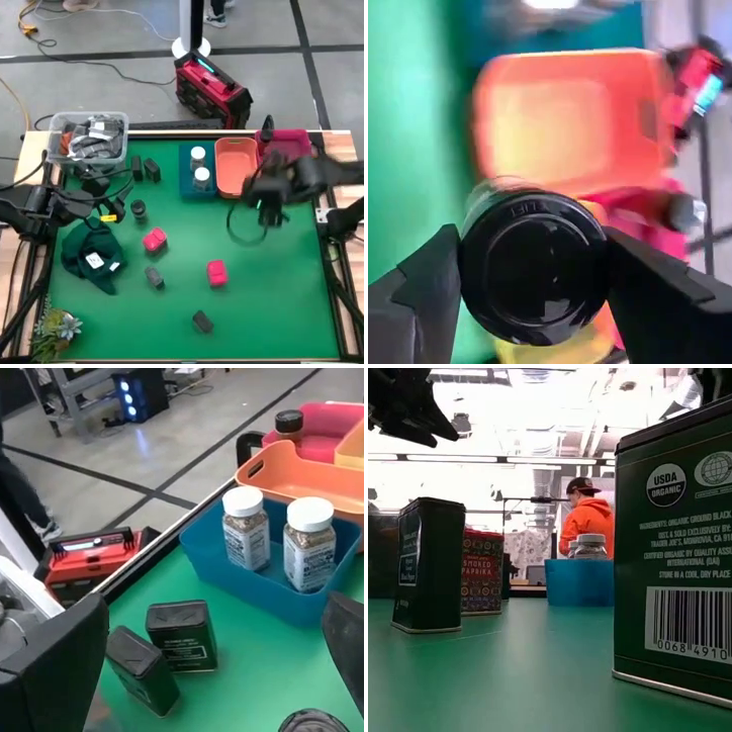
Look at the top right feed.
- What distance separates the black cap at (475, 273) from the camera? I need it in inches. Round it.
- 4 inches
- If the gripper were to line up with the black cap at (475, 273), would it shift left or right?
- left
